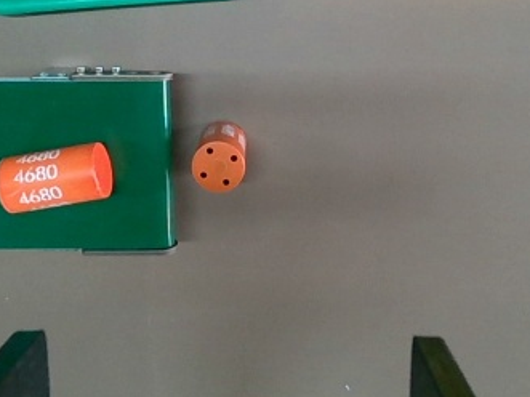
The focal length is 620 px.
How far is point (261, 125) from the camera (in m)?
0.596
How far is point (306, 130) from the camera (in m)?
0.599
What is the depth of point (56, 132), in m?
0.522
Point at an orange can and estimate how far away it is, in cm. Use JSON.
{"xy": [68, 175], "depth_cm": 50.2}
